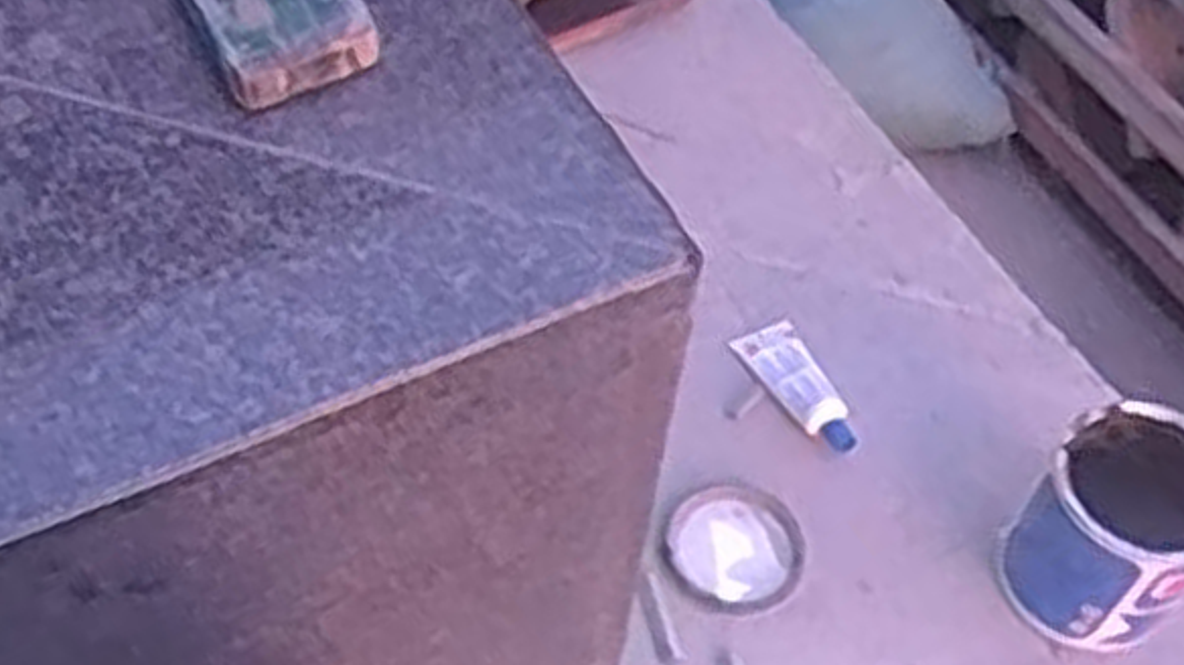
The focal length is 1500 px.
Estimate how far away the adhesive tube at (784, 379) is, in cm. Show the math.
Opposite edges: (756, 330), (844, 454)
True size: about 10.2 cm
Apparent size = sqrt((844 - 756)^2 + (454 - 330)^2) = 152 px
Depth = focal length * true size / apparent size = 1500 * 10.2 / 152 = 100.7 cm
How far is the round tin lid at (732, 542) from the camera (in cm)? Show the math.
Opposite edges: (659, 549), (805, 549)
True size: about 9.2 cm
Apparent size = 805 - 659 = 146 px
Depth = focal length * true size / apparent size = 1500 * 9.2 / 146 = 94.5 cm
